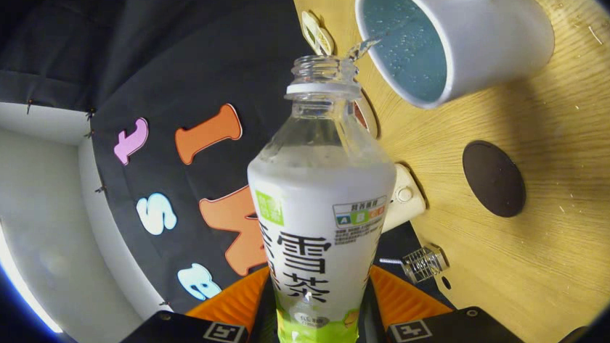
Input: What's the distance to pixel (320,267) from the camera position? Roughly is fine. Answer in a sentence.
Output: The depth is 87 mm.
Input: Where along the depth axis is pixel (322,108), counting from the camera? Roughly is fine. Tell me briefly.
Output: About 86 mm from the camera.
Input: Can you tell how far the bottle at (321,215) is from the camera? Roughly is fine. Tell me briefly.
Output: Close to 77 mm.
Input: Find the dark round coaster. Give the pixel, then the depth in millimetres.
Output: (492,178), 195 mm
